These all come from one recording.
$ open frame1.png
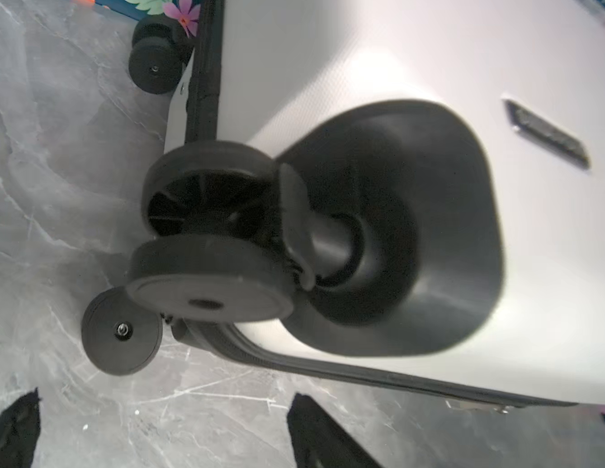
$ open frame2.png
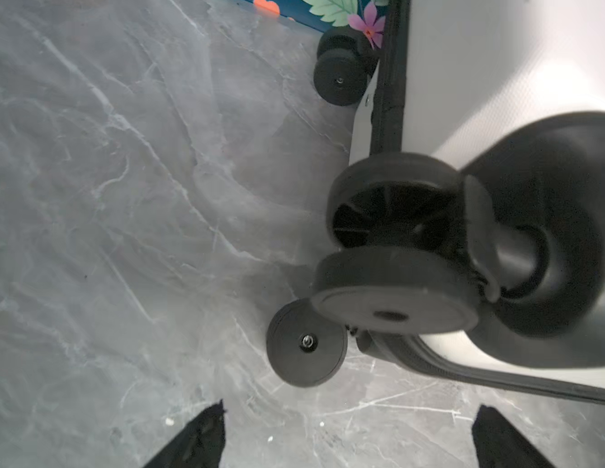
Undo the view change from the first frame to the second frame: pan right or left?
right
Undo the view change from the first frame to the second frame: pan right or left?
right
